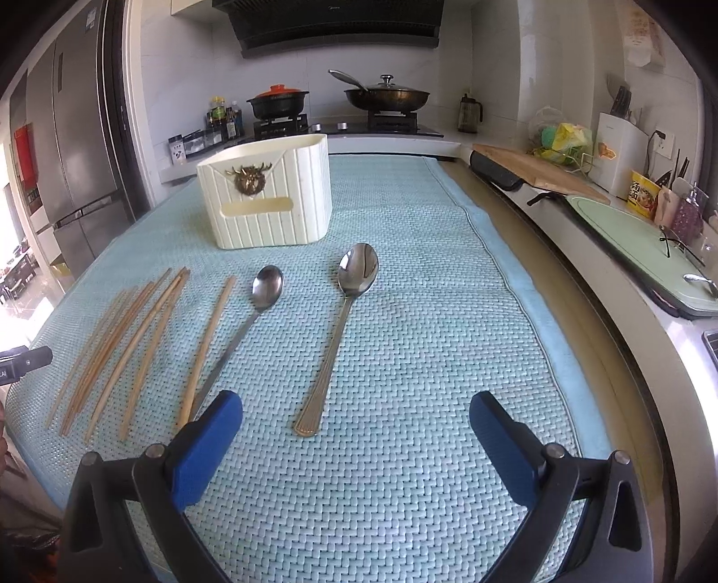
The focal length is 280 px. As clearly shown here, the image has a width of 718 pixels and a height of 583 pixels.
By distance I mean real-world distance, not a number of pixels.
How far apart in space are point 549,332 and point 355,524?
0.233 m

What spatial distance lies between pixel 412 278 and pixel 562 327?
17.1 centimetres

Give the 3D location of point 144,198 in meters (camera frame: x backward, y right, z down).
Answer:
(-0.718, -0.755, -0.401)

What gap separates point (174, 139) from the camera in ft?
2.266

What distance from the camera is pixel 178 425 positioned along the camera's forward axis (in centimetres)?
16.2

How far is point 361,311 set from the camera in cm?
24.9

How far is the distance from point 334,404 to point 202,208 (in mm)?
520

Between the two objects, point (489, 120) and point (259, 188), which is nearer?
point (259, 188)

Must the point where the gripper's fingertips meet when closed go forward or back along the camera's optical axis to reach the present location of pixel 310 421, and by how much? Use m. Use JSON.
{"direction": "forward", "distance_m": 0.042}

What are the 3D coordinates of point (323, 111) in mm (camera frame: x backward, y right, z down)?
(-1062, -148, -945)

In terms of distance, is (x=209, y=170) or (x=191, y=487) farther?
(x=209, y=170)

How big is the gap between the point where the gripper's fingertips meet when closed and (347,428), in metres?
0.057

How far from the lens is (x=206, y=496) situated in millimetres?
127

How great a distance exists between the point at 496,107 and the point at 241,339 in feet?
3.784

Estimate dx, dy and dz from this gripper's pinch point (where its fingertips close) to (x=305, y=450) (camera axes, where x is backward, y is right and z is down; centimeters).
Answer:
(-2.8, -3.2, 5.2)

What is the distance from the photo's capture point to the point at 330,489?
137mm

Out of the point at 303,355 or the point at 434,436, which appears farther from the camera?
the point at 303,355

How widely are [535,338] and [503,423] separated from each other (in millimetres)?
176

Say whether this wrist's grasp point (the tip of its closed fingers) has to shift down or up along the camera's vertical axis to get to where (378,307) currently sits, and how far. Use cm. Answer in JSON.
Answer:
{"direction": "up", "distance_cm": 3.9}

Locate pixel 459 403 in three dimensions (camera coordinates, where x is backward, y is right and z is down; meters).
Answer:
(-0.177, 0.073, 0.066)

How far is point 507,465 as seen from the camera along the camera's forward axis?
0.072 m

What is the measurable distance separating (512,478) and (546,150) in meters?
0.916

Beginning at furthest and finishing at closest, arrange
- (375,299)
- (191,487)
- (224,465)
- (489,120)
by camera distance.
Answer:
(489,120), (375,299), (224,465), (191,487)

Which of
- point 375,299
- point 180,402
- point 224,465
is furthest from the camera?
point 375,299

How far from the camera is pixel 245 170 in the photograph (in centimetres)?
26.5

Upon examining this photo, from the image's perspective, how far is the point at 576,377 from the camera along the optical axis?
17.8 centimetres

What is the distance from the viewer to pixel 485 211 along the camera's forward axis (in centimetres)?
39.7
